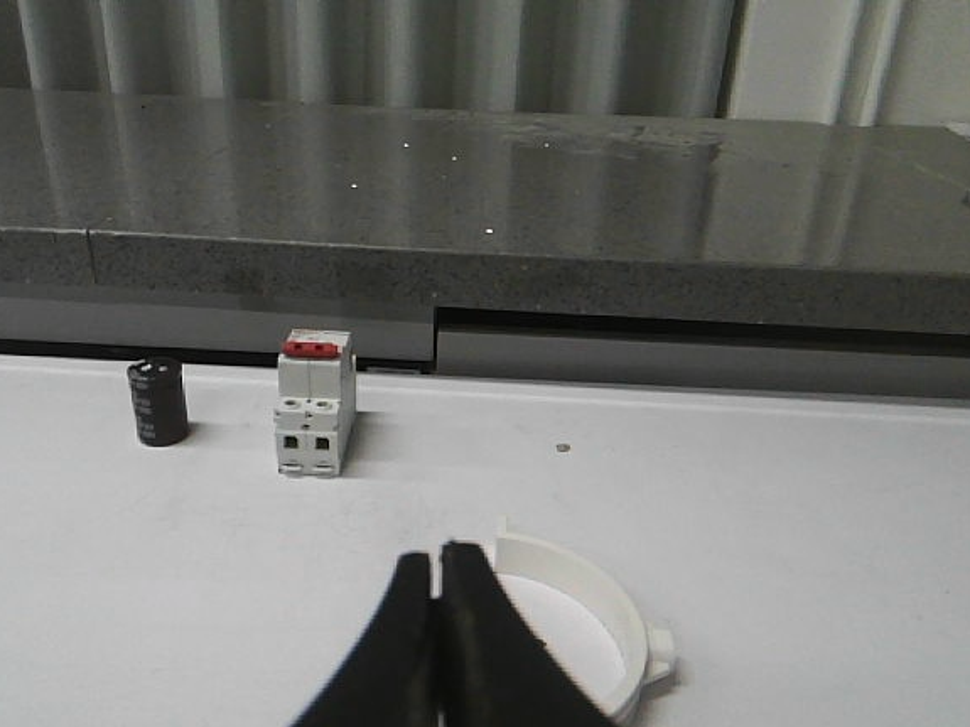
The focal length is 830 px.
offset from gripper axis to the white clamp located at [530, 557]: 42 millimeters to the right, then 145 millimeters down
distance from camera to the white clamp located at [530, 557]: 397 millimeters
